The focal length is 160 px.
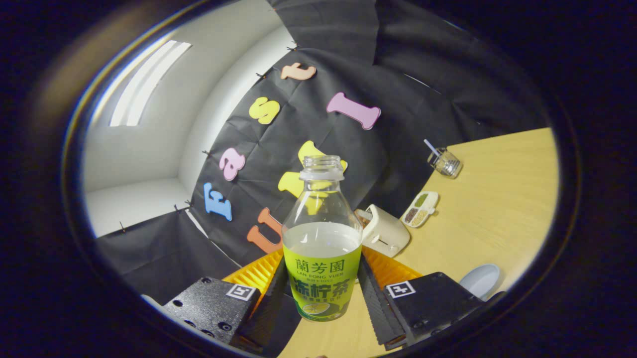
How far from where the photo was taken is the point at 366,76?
2.382ft

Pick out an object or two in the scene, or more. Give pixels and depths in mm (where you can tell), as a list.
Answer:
- counter (497, 209)
- pale blue plate (480, 279)
- jar (445, 162): 438 mm
- bottle (322, 238): 95 mm
- cream toaster (382, 229): 435 mm

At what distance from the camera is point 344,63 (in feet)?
2.455

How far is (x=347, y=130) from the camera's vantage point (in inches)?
30.40

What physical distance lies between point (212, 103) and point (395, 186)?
6.160 ft

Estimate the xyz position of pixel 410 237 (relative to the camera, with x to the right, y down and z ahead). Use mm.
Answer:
(309, 225, 475)

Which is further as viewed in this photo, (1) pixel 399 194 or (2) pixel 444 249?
(1) pixel 399 194

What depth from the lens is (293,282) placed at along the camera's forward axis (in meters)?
0.101

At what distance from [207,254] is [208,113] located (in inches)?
60.18

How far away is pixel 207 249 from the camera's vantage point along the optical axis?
80.5cm

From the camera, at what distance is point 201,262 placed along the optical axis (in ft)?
2.223

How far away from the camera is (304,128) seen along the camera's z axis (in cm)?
84.8

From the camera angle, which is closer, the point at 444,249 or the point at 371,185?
the point at 444,249

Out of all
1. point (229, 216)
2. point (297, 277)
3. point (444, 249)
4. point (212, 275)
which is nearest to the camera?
point (297, 277)

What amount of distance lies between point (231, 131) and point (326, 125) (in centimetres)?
68.9

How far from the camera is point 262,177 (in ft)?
3.007

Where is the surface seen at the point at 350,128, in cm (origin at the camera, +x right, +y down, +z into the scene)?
(13.7, -31.7, 76.8)

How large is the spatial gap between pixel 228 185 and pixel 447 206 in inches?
47.59
